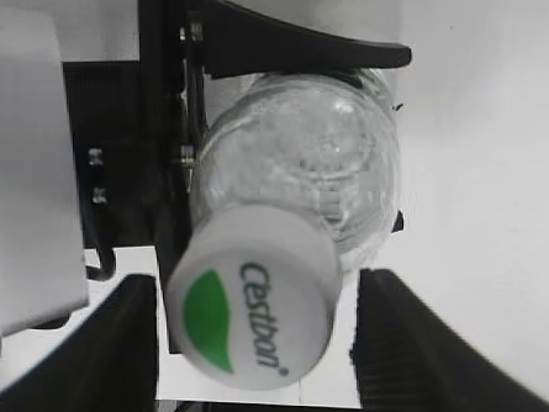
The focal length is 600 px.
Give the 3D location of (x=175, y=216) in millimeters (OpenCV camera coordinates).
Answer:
(-33, 4, 204)

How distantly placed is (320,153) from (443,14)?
0.395ft

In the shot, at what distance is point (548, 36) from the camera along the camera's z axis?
243 millimetres

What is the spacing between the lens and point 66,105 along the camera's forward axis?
12.7cm

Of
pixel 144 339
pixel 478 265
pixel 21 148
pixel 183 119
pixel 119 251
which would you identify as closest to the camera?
pixel 144 339

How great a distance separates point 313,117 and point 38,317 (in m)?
0.085

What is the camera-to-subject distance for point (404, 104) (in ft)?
0.862

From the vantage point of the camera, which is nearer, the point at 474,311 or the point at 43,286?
the point at 43,286

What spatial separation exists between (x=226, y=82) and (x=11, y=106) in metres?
0.155

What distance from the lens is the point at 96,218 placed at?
18.9cm

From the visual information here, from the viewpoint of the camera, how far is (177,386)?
13.65 inches

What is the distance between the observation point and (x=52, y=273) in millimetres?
136

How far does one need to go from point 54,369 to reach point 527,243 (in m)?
0.244

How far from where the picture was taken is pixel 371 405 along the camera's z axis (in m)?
0.108

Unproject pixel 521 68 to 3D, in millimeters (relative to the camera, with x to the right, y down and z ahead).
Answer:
(101, -56, 249)

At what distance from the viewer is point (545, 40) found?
0.799ft

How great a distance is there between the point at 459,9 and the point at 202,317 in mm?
189

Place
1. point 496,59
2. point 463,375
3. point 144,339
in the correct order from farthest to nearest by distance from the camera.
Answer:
point 496,59 > point 144,339 > point 463,375

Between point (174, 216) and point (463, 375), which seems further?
point (174, 216)

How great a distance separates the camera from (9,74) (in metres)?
0.122

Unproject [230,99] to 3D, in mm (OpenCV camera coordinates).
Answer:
(-20, -49, 274)

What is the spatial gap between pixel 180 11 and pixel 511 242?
0.181m

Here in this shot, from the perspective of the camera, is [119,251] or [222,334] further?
[119,251]
